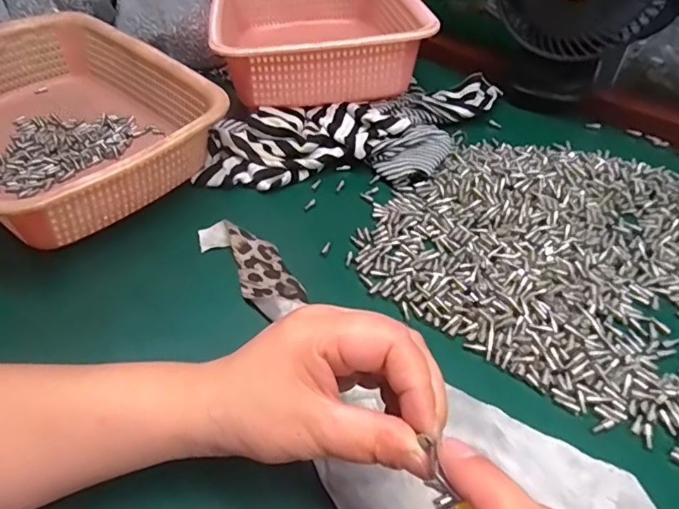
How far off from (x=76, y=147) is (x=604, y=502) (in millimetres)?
483

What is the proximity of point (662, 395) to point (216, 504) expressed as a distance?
276mm

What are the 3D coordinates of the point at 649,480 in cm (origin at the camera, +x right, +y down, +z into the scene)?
(16.6, 12.1, 31.5)

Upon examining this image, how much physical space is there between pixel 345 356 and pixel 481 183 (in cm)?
28.8

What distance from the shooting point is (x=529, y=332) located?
361 millimetres

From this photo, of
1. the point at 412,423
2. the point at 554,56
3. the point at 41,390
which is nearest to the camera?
the point at 412,423

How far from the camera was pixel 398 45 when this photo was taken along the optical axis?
46.3 cm

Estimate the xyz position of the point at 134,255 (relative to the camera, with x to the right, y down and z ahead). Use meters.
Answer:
(-0.168, 0.001, 0.403)

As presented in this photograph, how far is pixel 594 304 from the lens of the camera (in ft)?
1.26

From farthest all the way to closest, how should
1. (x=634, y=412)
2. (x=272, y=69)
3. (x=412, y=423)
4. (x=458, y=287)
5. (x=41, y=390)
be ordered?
(x=272, y=69)
(x=458, y=287)
(x=634, y=412)
(x=41, y=390)
(x=412, y=423)

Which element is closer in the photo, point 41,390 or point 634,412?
point 41,390

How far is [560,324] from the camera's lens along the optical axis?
0.37 metres

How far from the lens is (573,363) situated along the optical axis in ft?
1.15

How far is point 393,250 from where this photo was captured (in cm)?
41.3

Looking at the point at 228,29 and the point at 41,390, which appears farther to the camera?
the point at 228,29

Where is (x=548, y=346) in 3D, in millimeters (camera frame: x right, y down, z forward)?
(132, 57, 356)

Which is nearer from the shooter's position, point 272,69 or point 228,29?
point 272,69

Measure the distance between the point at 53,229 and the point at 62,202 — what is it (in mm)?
28

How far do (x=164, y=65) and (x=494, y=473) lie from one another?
42.2cm

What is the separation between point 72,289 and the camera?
38.8cm

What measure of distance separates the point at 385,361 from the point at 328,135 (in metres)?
0.29

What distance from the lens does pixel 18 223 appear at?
0.34m

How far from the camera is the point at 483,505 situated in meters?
0.19
